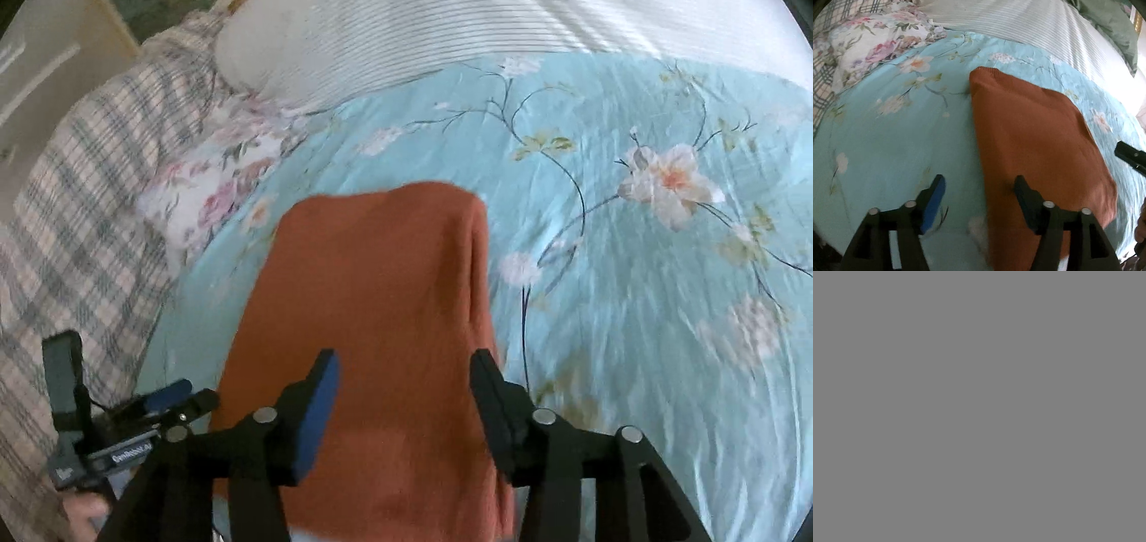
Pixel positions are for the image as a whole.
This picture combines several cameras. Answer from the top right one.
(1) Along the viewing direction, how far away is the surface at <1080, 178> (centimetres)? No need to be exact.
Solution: 14 cm.
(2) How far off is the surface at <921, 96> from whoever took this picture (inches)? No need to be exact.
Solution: 9 in.
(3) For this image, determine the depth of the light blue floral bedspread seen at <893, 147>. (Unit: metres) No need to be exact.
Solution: 0.16 m.
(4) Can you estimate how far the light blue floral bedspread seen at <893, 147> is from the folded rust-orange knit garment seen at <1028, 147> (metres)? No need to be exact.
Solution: 0.18 m.
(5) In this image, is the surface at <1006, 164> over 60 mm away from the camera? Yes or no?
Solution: Yes.
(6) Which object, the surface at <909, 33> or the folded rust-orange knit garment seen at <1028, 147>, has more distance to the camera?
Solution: The surface at <909, 33>.
